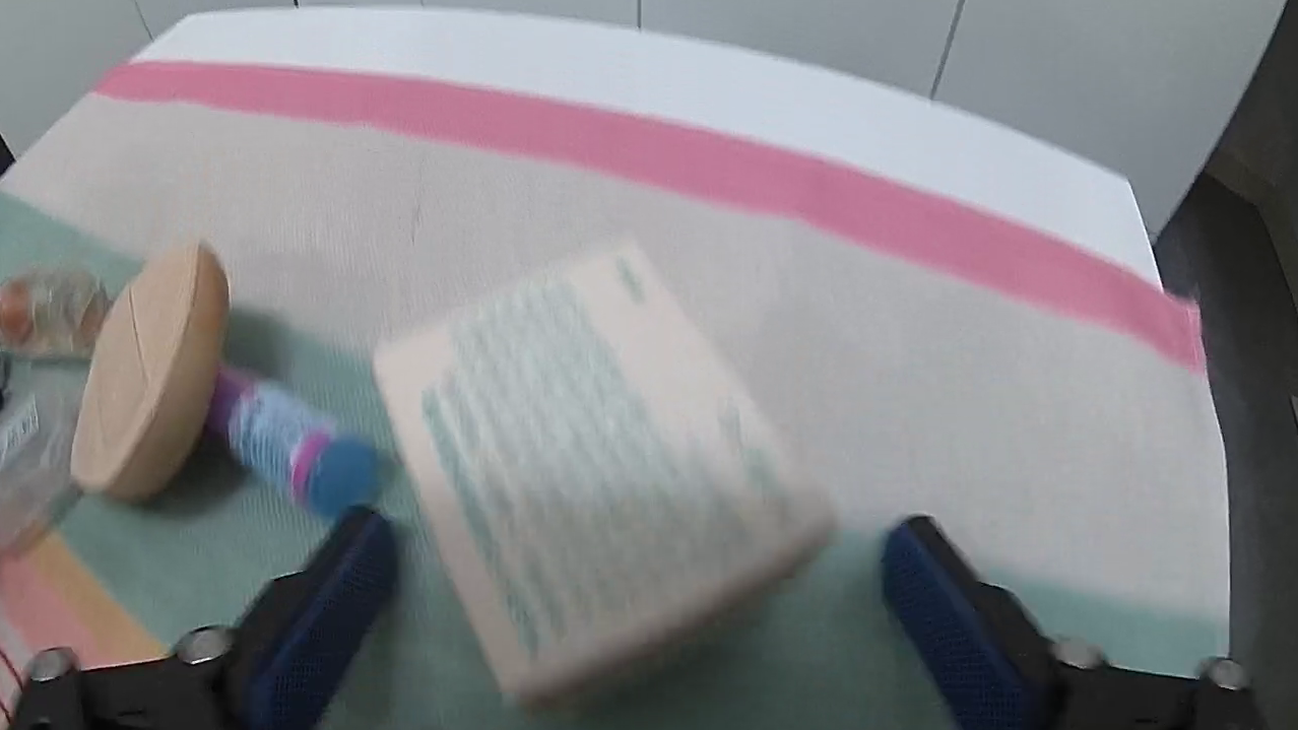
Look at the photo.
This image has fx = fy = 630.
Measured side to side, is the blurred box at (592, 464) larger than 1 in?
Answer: Yep.
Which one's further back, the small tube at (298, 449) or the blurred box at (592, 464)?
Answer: Between the small tube at (298, 449) and the blurred box at (592, 464), the more distant from the lens is the small tube.
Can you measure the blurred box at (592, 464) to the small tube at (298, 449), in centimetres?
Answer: A string stretched from the blurred box at (592, 464) to the small tube at (298, 449) would measure 6.8 cm.
